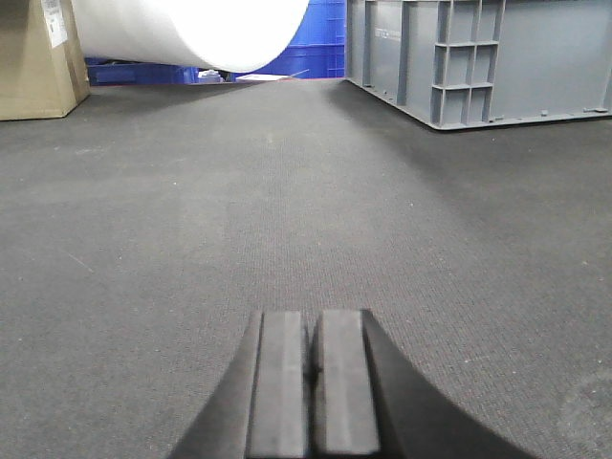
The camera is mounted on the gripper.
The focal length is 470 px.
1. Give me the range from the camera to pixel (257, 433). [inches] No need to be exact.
3 in
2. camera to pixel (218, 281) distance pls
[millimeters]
402 mm
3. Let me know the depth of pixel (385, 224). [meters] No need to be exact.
0.49 m
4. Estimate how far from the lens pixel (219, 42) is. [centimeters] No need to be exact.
106 cm
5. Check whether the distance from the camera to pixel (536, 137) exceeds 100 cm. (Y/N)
N
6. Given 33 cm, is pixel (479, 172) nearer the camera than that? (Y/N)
N
